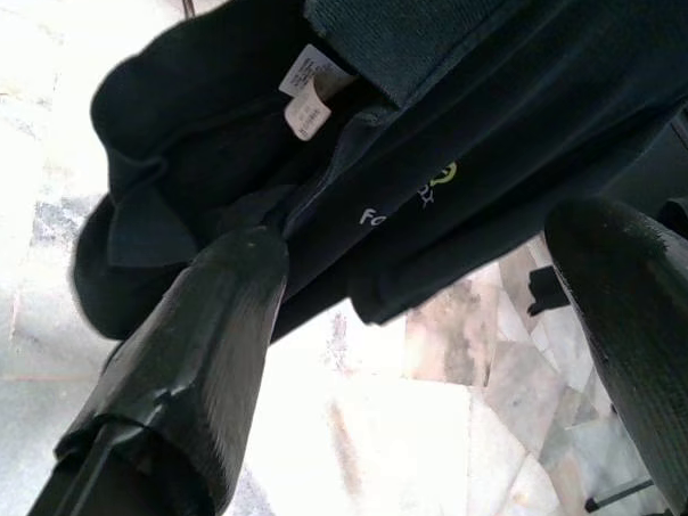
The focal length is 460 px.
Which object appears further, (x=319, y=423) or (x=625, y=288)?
(x=319, y=423)

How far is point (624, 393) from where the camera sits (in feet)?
0.249

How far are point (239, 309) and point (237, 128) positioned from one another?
88mm

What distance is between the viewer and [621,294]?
0.075 m

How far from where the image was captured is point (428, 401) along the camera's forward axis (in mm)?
1046

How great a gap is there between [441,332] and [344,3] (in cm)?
112.4

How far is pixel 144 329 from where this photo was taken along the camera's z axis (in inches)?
2.47

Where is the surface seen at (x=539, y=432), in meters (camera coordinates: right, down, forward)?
(0.524, 0.467, 1.236)

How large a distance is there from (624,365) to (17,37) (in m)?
1.086

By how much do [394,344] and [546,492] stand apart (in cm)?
56.6

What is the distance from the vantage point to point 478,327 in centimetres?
125.6

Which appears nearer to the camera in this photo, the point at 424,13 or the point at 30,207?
the point at 424,13

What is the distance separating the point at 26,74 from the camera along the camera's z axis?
82.0 centimetres

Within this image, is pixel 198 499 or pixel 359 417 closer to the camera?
pixel 198 499

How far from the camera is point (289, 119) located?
132mm

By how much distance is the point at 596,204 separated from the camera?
9.5 centimetres

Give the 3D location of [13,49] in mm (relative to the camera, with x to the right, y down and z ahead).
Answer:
(-598, -377, 824)
